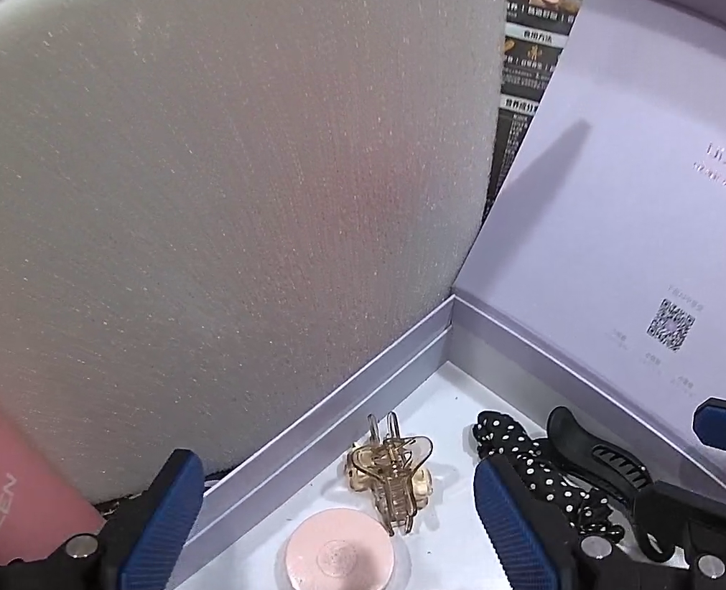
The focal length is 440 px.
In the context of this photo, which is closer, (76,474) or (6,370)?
(6,370)

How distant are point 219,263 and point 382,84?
90 mm

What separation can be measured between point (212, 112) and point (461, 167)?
0.113 metres

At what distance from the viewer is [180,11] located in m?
0.100

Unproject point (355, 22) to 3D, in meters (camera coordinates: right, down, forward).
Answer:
(-0.001, -0.091, 0.127)

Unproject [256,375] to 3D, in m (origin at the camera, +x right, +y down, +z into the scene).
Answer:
(-0.051, 0.038, 0.203)

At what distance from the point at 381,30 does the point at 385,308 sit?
13.2 centimetres

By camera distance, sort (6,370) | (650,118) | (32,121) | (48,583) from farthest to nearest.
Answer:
(650,118) → (6,370) → (32,121) → (48,583)

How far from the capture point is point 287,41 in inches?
4.78

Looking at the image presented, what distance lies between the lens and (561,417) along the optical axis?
20.1 centimetres

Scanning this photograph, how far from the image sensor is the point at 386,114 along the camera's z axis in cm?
15.6

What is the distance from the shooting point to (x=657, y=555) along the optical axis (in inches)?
6.54

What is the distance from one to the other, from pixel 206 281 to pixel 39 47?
0.107 m

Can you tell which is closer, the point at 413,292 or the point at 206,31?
the point at 206,31

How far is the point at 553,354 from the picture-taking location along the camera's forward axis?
0.205 meters

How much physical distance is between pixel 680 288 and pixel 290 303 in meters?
0.182

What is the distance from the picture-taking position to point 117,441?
186 mm

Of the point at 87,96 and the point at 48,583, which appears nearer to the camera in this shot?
the point at 48,583

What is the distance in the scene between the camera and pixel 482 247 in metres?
0.232

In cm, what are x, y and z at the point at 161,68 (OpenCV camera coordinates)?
(-5.8, -6.9, 10.9)

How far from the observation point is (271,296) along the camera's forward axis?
0.596 feet

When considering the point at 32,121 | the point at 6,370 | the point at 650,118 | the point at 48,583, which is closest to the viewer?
the point at 48,583

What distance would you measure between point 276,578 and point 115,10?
24.1 cm
